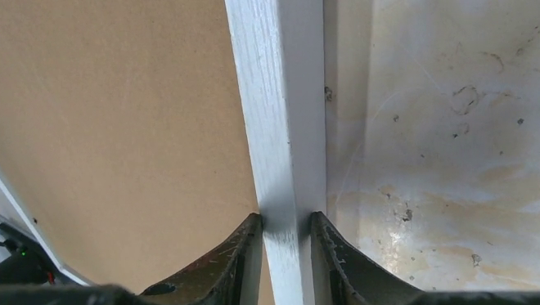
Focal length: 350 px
(1) What is the distance between the camera and the cardboard at (x=104, y=112)? Measure in millimeters.
Solution: 187
(2) Give me the difference in range between the spot at (x=3, y=230) and the spot at (x=202, y=114), the first being farther. Measure in millimeters.
Solution: 431
(3) What's the camera depth reading for the spot at (x=92, y=12)? Measure in millimeters.
Solution: 153
(4) What's the camera depth reading for the spot at (x=92, y=161)? Measure in millimeters.
Solution: 224
(5) Camera-to-spot at (x=415, y=2) range? Measure in millimeters.
Solution: 96
(6) Could you estimate how far the spot at (x=295, y=75) is from the camera? Measure in millimeters.
Solution: 110
(7) Estimate how far from the lens the spot at (x=97, y=109) is. Measure in millimeters.
Solution: 189
